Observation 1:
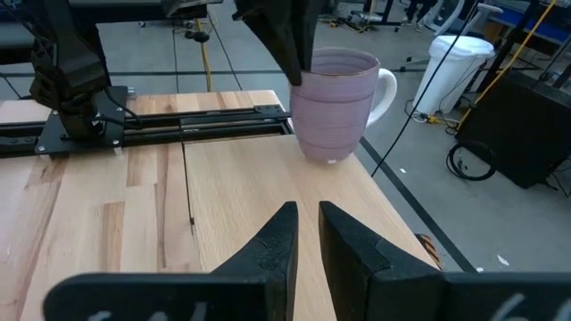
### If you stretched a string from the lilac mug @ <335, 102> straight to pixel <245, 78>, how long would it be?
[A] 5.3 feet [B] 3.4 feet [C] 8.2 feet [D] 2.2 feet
[C] 8.2 feet

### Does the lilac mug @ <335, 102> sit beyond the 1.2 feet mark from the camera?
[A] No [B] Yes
[A] No

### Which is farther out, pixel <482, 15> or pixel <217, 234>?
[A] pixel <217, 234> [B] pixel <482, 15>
[B] pixel <482, 15>

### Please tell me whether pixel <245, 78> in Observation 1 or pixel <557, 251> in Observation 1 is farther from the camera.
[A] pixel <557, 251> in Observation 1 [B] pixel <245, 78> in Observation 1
[B] pixel <245, 78> in Observation 1

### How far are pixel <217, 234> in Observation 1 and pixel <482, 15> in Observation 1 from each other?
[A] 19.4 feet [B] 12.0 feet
[B] 12.0 feet

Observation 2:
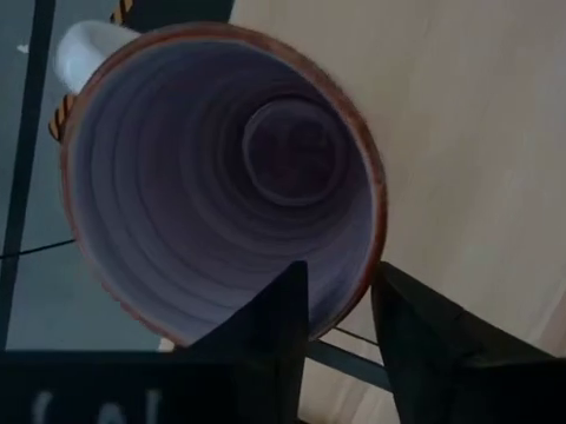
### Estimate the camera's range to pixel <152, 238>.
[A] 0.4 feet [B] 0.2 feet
[A] 0.4 feet

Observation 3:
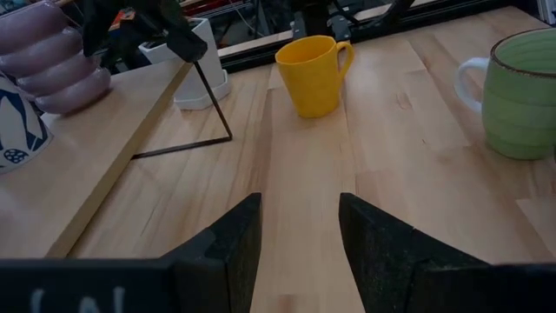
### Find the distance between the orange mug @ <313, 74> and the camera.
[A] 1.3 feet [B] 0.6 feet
[A] 1.3 feet

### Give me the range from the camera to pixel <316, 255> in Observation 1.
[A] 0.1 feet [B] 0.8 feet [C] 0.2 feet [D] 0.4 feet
[B] 0.8 feet

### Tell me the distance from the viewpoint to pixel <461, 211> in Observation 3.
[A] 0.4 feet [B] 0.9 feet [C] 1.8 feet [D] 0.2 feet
[B] 0.9 feet

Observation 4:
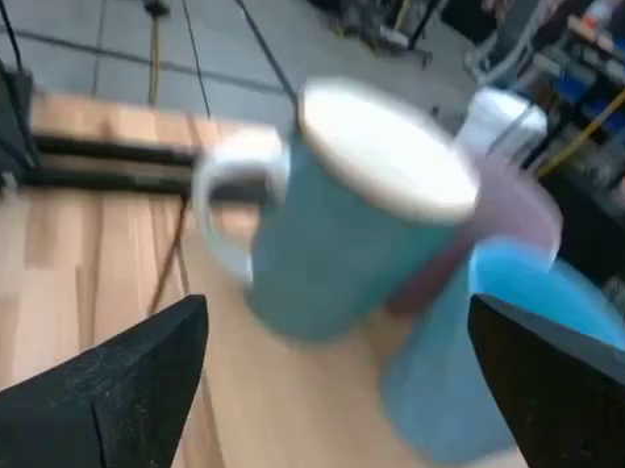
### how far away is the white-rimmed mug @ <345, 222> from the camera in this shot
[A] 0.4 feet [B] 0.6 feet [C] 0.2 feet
[B] 0.6 feet

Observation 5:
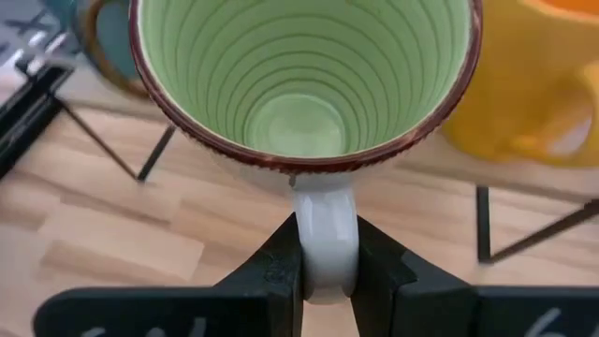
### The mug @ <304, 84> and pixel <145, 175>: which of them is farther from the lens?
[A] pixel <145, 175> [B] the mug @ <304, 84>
[A] pixel <145, 175>

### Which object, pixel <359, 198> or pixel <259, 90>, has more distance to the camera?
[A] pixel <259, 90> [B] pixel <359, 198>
[B] pixel <359, 198>

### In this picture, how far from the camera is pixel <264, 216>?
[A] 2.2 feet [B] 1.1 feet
[B] 1.1 feet

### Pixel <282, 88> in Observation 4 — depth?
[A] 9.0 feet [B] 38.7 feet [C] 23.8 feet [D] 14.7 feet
[A] 9.0 feet

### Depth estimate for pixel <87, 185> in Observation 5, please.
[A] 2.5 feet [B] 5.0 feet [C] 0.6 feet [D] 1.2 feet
[D] 1.2 feet

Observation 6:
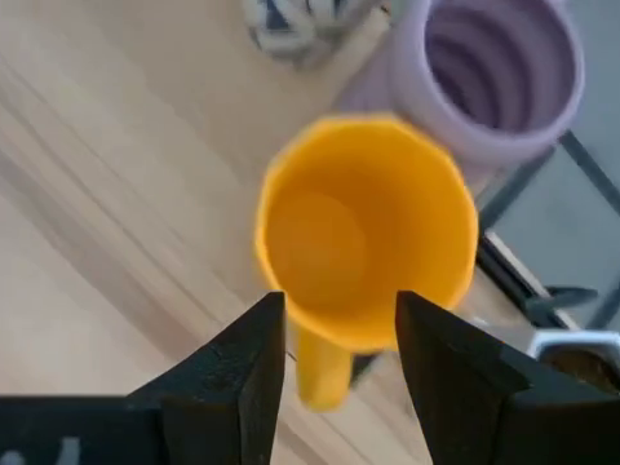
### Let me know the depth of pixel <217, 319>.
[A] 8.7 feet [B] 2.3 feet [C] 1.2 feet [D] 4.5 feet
[C] 1.2 feet

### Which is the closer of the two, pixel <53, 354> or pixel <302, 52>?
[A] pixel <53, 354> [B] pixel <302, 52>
[B] pixel <302, 52>

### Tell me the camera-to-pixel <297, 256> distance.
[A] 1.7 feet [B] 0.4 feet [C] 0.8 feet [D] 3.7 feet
[C] 0.8 feet

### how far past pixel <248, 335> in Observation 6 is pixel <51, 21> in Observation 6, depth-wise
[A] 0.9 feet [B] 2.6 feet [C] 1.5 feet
[A] 0.9 feet

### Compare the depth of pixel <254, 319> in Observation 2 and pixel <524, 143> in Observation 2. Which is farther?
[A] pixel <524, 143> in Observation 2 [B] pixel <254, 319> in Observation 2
[A] pixel <524, 143> in Observation 2

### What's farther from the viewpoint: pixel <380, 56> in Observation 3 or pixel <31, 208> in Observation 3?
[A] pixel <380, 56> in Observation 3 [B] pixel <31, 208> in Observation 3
[A] pixel <380, 56> in Observation 3

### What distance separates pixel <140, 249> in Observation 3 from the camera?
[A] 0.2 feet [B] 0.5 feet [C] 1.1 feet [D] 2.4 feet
[C] 1.1 feet

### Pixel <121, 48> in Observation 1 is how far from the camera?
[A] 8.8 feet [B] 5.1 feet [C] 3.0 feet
[A] 8.8 feet

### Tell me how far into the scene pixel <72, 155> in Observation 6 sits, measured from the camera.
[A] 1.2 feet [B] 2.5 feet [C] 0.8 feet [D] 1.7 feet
[A] 1.2 feet

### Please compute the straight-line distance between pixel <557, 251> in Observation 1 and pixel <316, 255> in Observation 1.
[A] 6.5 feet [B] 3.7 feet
[A] 6.5 feet

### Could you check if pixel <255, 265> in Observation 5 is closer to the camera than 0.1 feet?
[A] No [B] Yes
[A] No

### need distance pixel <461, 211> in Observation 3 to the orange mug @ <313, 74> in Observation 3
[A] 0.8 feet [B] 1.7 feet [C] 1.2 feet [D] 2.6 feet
[A] 0.8 feet

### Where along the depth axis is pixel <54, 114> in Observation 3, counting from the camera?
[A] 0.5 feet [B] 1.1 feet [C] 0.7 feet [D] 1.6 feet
[B] 1.1 feet

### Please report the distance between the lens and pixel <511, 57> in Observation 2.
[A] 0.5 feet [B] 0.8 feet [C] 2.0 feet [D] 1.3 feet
[A] 0.5 feet

